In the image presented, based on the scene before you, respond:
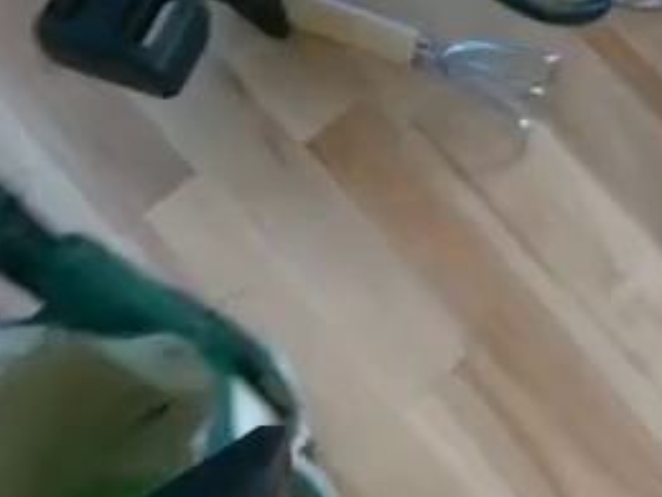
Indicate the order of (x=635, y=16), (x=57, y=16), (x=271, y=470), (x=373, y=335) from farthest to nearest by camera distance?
(x=635, y=16), (x=373, y=335), (x=57, y=16), (x=271, y=470)

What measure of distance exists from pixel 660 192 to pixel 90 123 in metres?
0.259

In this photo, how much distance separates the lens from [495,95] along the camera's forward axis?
38.4 centimetres

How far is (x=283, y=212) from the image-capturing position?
1.221 ft

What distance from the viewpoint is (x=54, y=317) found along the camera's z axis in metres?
0.216

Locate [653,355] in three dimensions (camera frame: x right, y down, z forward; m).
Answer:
(0.140, 0.046, 0.345)

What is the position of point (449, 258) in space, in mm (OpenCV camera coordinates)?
(53, 5, 362)

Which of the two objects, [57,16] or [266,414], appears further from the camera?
[57,16]

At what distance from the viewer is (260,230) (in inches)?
14.58

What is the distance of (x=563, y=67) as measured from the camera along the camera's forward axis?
38.6cm

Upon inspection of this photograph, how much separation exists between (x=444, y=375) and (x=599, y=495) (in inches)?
3.24

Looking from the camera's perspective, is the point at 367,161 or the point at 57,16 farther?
the point at 367,161

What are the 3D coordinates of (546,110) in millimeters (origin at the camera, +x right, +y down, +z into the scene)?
(100, -63, 380)

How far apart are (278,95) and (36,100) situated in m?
0.108

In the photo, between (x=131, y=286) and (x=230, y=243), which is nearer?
(x=131, y=286)

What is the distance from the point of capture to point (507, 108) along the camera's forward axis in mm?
382

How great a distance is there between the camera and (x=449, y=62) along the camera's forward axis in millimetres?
389

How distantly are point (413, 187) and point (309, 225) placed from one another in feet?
0.163

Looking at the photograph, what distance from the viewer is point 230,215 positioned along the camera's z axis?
1.224 feet

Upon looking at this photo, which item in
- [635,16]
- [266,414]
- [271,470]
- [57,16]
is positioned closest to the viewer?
[271,470]

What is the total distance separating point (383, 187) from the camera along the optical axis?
1.226ft

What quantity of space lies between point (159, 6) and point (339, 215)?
0.115 metres

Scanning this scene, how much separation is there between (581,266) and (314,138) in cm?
13.3
